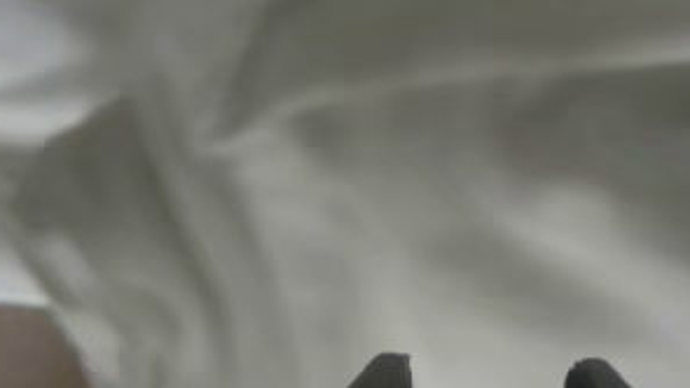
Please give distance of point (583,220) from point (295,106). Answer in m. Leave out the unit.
0.066

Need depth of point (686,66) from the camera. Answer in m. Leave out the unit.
0.129

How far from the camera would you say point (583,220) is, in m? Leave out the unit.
0.152

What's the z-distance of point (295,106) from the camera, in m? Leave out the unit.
0.168

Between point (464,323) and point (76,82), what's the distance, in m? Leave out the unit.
0.106

